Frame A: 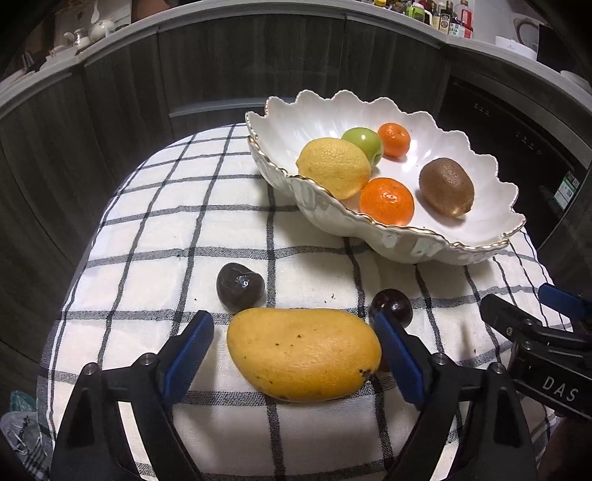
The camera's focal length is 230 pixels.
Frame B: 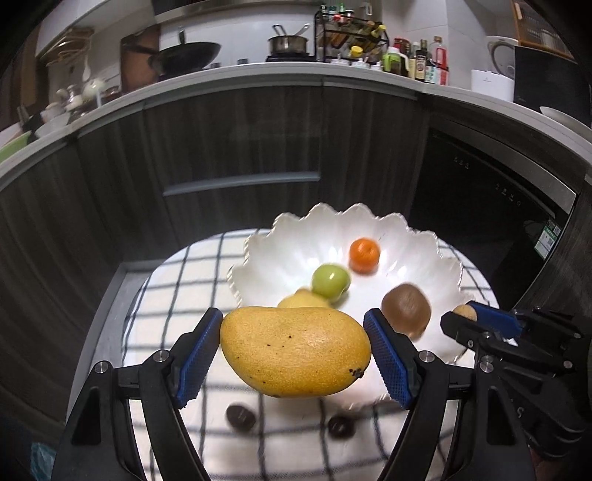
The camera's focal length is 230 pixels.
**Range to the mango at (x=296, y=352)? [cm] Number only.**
9.2

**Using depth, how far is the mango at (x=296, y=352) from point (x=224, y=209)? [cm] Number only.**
80.6

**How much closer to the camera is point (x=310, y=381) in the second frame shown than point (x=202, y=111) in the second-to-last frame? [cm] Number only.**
55.5

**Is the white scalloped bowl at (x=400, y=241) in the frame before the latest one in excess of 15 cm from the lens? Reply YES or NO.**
NO

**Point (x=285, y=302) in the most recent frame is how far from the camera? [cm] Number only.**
22.8

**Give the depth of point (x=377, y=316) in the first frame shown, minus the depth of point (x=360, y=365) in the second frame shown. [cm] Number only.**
2.3

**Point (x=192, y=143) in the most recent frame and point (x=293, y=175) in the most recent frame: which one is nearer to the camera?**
point (x=192, y=143) in the most recent frame

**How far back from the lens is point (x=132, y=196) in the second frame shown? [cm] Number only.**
72.3

